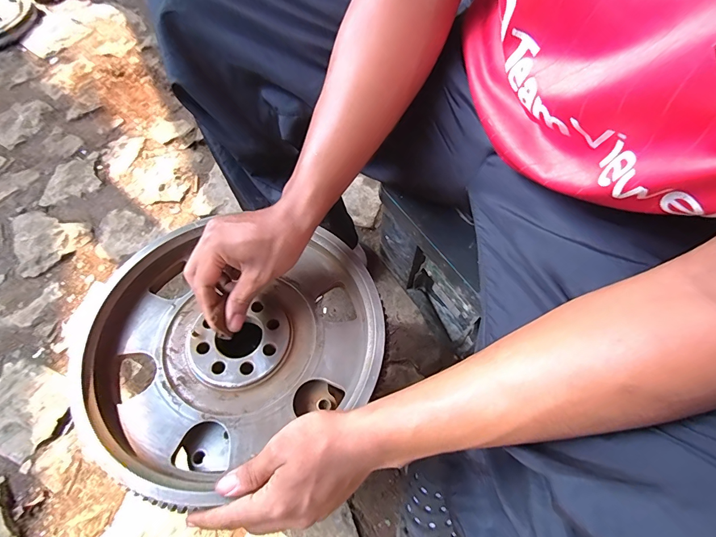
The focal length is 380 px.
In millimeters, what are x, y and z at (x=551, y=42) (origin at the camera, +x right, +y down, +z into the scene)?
(126, -147, 245)

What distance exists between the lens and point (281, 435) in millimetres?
305

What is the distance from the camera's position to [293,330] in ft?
1.384

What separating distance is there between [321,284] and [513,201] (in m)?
0.230

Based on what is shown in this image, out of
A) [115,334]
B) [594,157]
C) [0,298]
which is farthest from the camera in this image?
[0,298]

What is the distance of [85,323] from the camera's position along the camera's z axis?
2.428 ft

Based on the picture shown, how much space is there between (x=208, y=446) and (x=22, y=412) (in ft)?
1.643

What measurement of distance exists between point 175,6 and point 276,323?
33.1cm

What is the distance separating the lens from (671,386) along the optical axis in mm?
192

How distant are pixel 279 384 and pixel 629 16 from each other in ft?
1.273

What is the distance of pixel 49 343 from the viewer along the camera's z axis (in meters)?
0.716

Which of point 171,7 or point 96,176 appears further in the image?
point 96,176

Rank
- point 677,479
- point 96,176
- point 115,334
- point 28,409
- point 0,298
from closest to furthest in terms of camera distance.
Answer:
1. point 677,479
2. point 115,334
3. point 28,409
4. point 0,298
5. point 96,176

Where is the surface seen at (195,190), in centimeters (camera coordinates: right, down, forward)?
(-37.5, -18.0, 86.9)

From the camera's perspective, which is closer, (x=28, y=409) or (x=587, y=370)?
(x=587, y=370)

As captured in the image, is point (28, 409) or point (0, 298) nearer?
point (28, 409)

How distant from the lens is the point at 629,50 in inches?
8.13

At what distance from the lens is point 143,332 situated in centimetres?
41.2

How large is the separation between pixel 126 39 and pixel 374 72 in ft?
4.133

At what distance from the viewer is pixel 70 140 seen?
0.973 m

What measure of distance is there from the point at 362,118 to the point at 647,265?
10.17 inches

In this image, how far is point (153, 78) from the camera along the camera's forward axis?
1091mm

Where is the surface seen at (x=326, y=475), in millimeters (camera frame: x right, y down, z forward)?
(-25, 161, 293)
